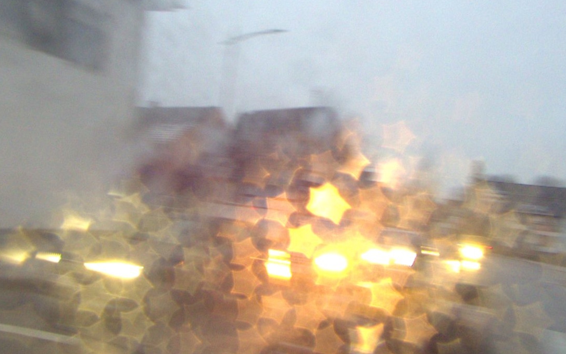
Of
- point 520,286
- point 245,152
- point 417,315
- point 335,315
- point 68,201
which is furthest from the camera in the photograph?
point 245,152

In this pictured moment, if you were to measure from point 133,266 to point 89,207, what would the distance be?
10.0 metres

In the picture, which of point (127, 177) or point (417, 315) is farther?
point (127, 177)

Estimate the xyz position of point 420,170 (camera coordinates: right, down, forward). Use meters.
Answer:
(10.18, -0.42, 38.35)

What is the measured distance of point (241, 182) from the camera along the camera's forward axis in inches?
1364

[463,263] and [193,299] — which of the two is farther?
[463,263]

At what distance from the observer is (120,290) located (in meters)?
6.03

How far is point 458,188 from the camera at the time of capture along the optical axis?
13664mm

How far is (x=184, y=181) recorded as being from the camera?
38295 mm

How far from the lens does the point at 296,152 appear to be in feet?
109

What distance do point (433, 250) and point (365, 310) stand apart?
29.5 feet

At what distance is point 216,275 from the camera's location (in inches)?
296

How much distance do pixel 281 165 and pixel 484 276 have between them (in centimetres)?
2094

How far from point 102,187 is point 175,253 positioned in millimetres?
9921

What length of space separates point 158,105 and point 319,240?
39.4m

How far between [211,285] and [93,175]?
372 inches

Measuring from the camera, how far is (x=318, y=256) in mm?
11234

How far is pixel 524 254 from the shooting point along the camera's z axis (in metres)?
59.3

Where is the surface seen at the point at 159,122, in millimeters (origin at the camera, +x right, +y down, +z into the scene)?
(-10369, -4360, 43345)

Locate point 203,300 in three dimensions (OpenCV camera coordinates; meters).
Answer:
(-1.13, 1.67, 7.11)

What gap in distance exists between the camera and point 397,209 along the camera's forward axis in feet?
189

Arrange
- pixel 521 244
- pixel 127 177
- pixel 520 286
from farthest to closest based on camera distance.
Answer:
pixel 521 244, pixel 520 286, pixel 127 177

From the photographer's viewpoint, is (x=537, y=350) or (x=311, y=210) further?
(x=311, y=210)
